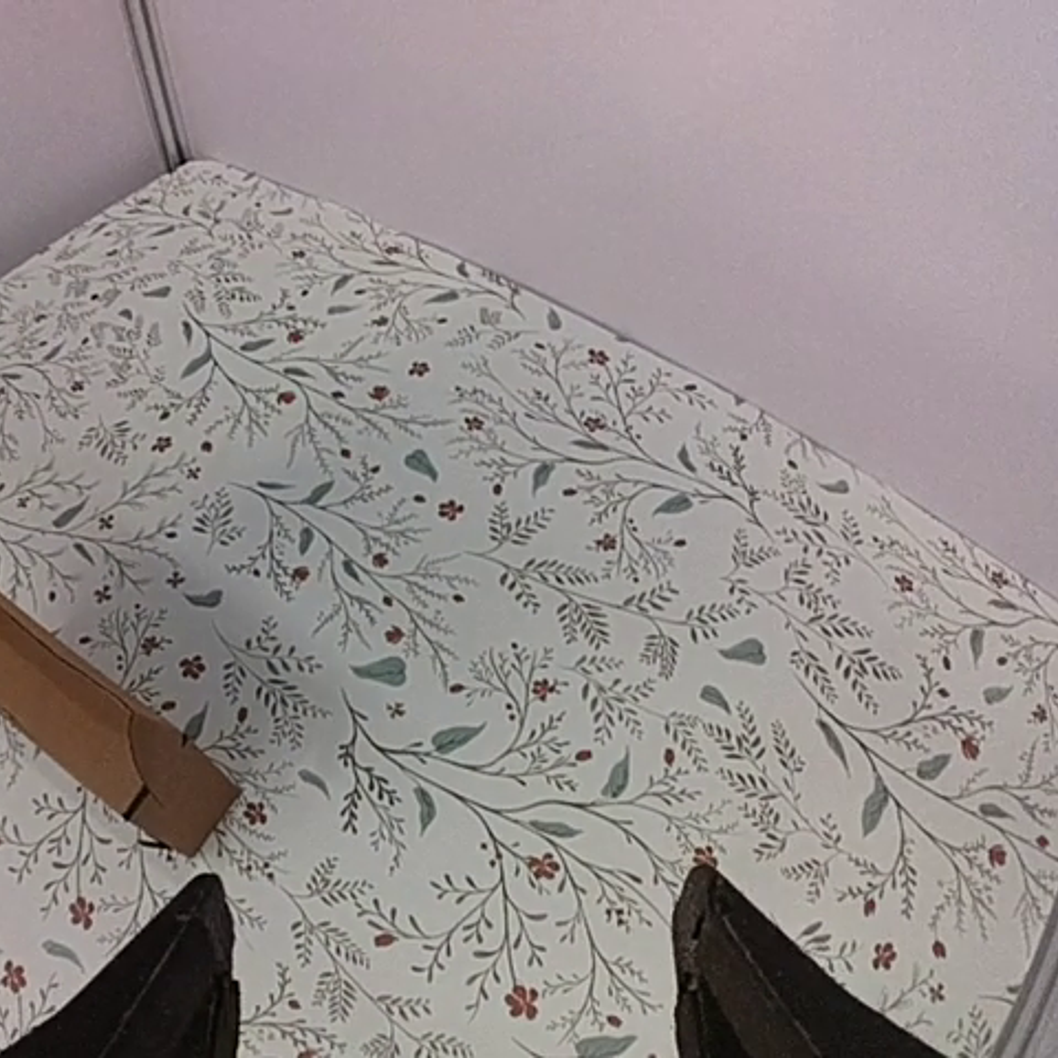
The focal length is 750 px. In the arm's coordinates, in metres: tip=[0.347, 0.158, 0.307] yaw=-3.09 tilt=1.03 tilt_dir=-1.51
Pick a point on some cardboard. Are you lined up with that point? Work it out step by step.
Cardboard: at (80, 717)
Spot straight below the gripper: (471, 961)
Error right in the image ≈ -0.189 m
Error up in the image ≈ 0.106 m
Image right, in the arm's axes = (cos(yaw), sin(yaw)) = (cos(-3.09), sin(-3.09)) = (-0.999, -0.052)
Image up, in the arm's axes = (-sin(yaw), cos(yaw)) = (0.052, -0.999)
Move = error right × image right + error up × image up = -0.189 × (-0.999, -0.052) + 0.106 × (0.052, -0.999) = (0.194, -0.096) m
Goal = tip + move = (0.347, 0.158) + (0.194, -0.096) = (0.541, 0.062) m
Length of the move = √(0.194² + (-0.096)²) = 0.216 m
Lined up (within 0.02 m)? 0.216 ≥ 0.02, so no
